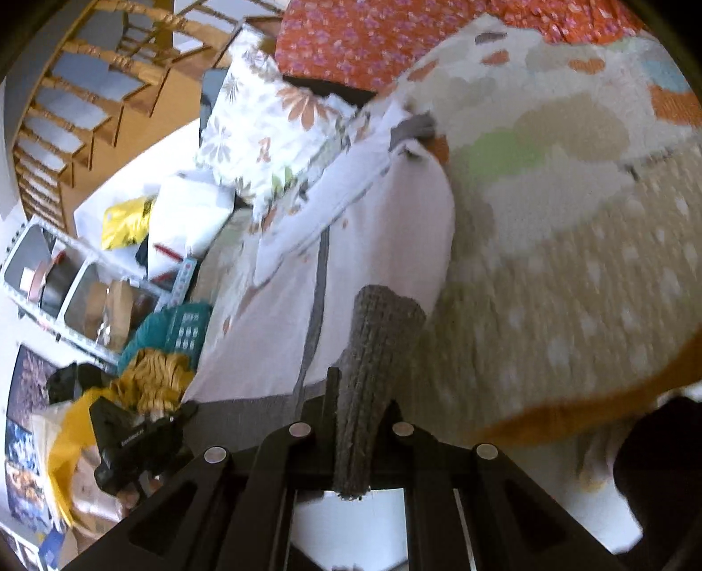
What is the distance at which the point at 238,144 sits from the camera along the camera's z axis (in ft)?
2.206

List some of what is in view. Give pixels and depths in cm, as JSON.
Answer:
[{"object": "grey ribbed hem", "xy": [380, 335], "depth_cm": 10.0}, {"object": "bare quilt", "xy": [571, 264], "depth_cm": 12.8}]

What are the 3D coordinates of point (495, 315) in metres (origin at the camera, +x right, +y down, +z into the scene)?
(0.093, 0.018, 0.158)

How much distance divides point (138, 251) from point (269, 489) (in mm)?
1148

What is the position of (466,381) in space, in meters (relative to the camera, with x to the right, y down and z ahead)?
(0.073, 0.058, 0.152)

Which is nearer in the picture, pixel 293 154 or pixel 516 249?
pixel 516 249

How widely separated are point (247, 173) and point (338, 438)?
0.811 metres

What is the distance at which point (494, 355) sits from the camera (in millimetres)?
146

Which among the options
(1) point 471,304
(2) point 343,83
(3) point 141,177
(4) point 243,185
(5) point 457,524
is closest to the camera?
(5) point 457,524

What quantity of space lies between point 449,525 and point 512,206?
0.209 meters

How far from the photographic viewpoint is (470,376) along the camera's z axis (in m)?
0.152

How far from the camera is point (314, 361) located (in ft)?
0.713

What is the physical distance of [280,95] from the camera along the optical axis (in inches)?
21.71

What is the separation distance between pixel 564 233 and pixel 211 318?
83.4cm

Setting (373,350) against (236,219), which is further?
(236,219)

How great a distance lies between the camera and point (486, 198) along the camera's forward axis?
0.203 m

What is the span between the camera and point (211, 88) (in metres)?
0.627

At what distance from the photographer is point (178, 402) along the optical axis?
0.573m
